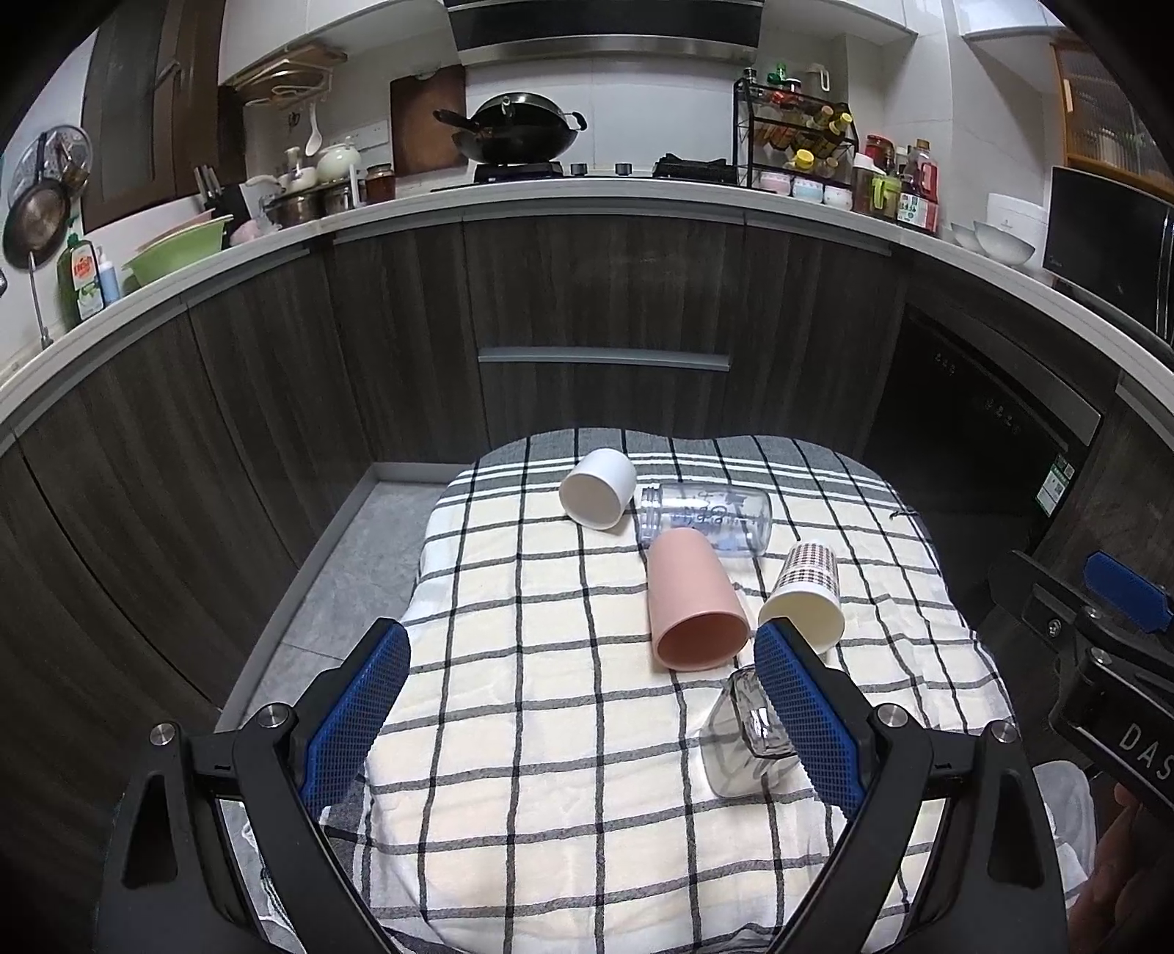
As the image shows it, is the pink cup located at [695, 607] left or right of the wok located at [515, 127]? Right.
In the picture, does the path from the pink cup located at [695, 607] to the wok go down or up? Up.
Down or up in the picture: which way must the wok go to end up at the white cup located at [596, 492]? Down.
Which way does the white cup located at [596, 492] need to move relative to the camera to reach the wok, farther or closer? Farther.
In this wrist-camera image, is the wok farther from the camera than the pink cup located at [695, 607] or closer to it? Farther.
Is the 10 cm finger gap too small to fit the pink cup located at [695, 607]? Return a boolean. False
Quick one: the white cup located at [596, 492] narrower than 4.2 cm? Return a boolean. False
